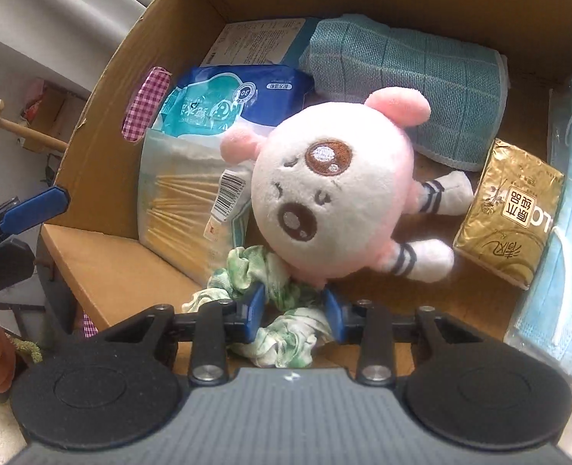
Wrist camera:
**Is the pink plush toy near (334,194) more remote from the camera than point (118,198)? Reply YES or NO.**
NO

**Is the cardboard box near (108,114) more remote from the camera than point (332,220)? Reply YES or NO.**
YES

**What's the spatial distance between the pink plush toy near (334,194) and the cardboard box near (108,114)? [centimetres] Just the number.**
22.8

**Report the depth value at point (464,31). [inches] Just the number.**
5.2

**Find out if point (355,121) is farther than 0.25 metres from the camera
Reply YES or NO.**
NO

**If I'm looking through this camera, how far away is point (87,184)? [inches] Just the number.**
8.7

